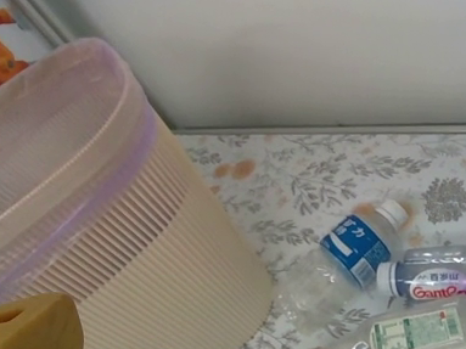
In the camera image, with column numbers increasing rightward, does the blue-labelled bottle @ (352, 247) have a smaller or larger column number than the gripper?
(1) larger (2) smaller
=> 1
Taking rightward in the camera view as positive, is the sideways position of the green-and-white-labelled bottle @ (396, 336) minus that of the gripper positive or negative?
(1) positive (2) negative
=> 1
